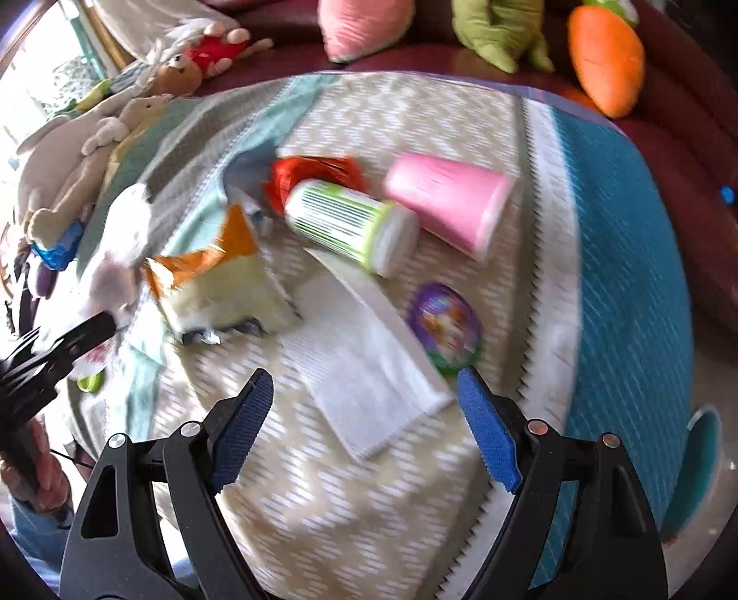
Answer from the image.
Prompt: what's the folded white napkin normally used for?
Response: wiping hands or mouth

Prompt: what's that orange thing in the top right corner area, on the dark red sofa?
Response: It's a plush toy that looks like a carrot with a green top.

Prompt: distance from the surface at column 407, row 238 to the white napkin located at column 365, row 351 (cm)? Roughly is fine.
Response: about 9 cm

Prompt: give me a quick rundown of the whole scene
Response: A few small items, including a pink cylinder, a white and green container, a crinkly packet and a folded white cloth or napkin, sit on a patterned fabric surface. Plush toys line a dark red sofa behind it. Black gripper fingers with blue pads reach in from the bottom, and another gripper shows at the left edge.

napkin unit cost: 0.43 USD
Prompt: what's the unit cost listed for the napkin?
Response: The listed unit cost is 0.43 USD.

